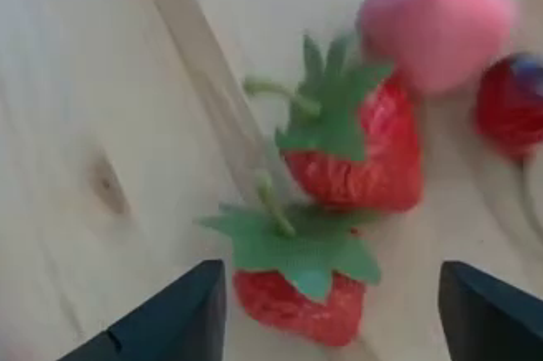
To approach the fruit at (436, 20) from the side facing the strawberry at (348, 143), do I come in from the right or left, in the camera view? Answer in JSON.
=> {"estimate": "left"}
A guess about which side of the strawberry at (348, 143) the fruit at (436, 20) is on turned out correct. Which side was guessed, right or left? Answer in JSON.
=> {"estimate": "right"}
If this photo were flipped upside down, would the fruit at (436, 20) appear above the strawberry at (348, 143)? Answer in JSON.
=> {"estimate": "no"}
In a top-to-bottom list of what's in the photo, would the strawberry at (348, 143) be placed ahead of the fruit at (436, 20)? Answer in JSON.
=> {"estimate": "no"}
